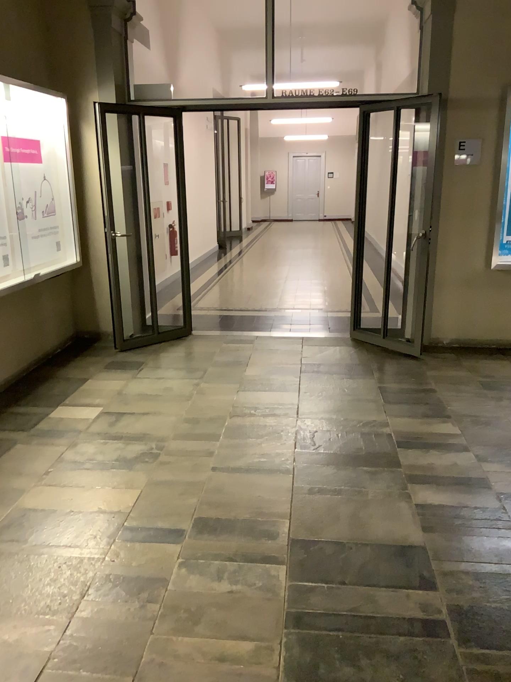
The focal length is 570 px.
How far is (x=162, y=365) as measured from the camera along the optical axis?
467 centimetres

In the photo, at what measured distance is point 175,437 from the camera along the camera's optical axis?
3451mm

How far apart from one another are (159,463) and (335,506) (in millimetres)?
1013

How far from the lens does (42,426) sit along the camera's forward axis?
363 centimetres

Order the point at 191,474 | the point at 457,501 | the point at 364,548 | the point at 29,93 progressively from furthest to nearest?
the point at 29,93, the point at 191,474, the point at 457,501, the point at 364,548

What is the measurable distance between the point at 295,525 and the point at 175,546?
1.78 feet

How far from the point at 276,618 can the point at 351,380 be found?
2.48 meters

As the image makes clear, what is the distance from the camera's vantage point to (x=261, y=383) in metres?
4.27

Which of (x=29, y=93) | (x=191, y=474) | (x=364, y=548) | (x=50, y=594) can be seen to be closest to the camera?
(x=50, y=594)

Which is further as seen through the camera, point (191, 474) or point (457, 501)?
point (191, 474)

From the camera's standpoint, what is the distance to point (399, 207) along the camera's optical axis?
4.76m

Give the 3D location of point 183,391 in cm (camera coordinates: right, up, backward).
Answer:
(-52, -42, -413)

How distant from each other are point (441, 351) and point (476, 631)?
10.7 ft

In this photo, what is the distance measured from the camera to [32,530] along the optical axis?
100.0 inches

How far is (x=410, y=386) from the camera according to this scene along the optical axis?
4234 mm

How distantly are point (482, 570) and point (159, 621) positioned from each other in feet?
4.15

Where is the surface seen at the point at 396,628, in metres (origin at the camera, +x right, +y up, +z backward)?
(0.49, -1.03, -1.97)

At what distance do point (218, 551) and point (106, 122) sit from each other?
12.1ft

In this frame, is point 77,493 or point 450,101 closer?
point 77,493

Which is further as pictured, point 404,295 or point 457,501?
point 404,295

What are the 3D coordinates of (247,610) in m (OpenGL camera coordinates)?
(-0.03, -1.01, -2.06)

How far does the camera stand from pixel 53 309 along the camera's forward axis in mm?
4871

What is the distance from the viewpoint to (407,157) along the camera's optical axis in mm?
4605
